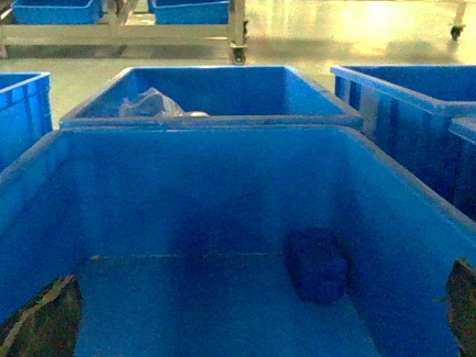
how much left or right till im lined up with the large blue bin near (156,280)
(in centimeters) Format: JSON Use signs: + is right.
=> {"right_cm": -7.6}
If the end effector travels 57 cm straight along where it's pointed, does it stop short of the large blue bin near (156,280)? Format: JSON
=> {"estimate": false}
